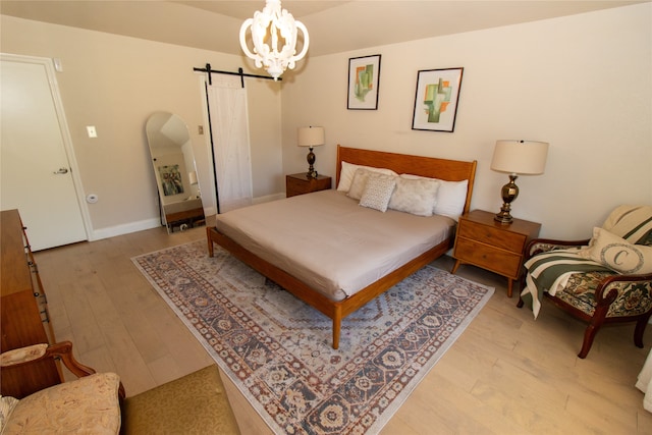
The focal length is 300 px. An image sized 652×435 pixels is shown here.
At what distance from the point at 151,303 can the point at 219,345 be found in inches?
35.3

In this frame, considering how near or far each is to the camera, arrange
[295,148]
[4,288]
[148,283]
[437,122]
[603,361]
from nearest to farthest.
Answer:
[4,288] < [603,361] < [148,283] < [437,122] < [295,148]

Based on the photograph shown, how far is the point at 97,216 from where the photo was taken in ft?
12.2

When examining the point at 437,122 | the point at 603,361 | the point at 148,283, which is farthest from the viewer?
the point at 437,122

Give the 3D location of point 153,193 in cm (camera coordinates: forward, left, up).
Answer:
(412, 240, 34)

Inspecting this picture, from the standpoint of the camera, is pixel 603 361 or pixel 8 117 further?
pixel 8 117

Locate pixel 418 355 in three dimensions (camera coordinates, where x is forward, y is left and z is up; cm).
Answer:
(204, -64, -95)

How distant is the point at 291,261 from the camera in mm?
2248

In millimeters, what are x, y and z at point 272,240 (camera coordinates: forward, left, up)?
(2471, 447, -196)

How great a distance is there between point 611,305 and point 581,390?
23.6 inches

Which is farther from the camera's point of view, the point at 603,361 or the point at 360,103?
the point at 360,103

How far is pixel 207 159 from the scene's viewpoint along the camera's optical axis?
4.59 m

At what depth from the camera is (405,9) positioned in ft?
9.37

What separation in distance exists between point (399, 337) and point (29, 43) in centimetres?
448

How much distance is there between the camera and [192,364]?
195 centimetres

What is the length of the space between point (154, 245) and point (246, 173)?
1992 mm

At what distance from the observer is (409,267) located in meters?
2.60

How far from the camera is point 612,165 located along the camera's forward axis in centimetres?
242

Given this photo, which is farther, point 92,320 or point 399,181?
point 399,181

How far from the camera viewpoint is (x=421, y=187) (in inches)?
125

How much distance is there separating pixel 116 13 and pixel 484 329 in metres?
4.57

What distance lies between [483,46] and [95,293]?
14.2 ft

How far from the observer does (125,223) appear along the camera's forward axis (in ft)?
13.0
